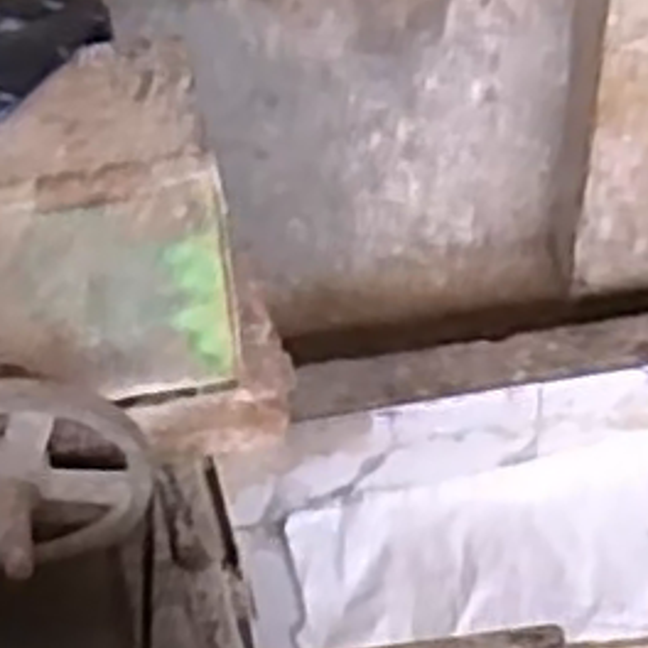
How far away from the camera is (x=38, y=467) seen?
104.1cm

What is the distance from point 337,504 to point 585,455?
31.3 cm

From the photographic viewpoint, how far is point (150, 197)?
1015 mm

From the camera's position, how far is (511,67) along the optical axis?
1959 millimetres

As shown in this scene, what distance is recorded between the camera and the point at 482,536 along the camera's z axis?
5.923 feet

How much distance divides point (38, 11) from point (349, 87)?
856mm

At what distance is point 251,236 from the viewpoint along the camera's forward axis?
2005 mm

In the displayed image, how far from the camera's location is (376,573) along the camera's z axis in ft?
5.820

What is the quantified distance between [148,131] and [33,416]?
0.685 feet

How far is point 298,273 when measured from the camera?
2.105m

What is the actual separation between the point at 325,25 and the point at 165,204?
89.6 centimetres

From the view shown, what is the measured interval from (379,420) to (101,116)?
0.799 meters

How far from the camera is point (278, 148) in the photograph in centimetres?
193.4

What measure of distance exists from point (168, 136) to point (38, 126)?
87 millimetres

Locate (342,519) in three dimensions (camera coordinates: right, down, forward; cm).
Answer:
(2.3, 23.7, 180.7)

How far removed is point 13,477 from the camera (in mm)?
1035

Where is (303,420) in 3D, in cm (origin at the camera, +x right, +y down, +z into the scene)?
(-2.4, 11.1, 171.4)

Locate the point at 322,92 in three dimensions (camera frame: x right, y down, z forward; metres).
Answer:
(-0.002, -0.287, 1.910)
